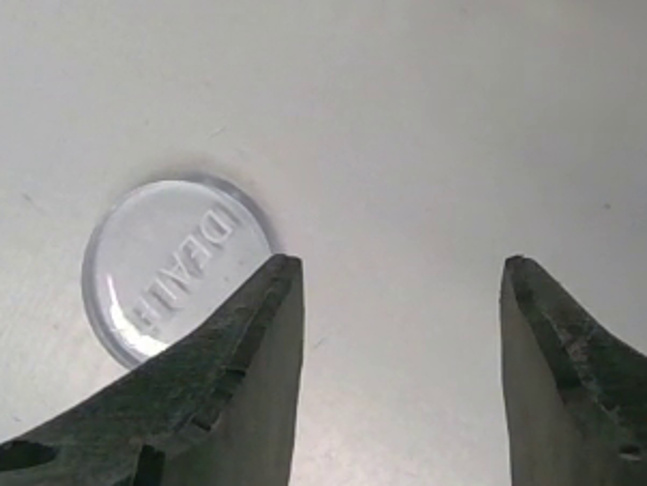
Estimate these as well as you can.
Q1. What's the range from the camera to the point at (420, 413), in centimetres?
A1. 22.3 centimetres

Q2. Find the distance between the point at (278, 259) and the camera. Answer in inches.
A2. 5.7 inches

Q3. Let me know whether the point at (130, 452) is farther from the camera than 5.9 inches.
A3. no

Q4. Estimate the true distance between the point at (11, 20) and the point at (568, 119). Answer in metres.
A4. 0.149 metres

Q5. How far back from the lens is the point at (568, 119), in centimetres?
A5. 20.9 centimetres

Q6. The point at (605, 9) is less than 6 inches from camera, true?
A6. no

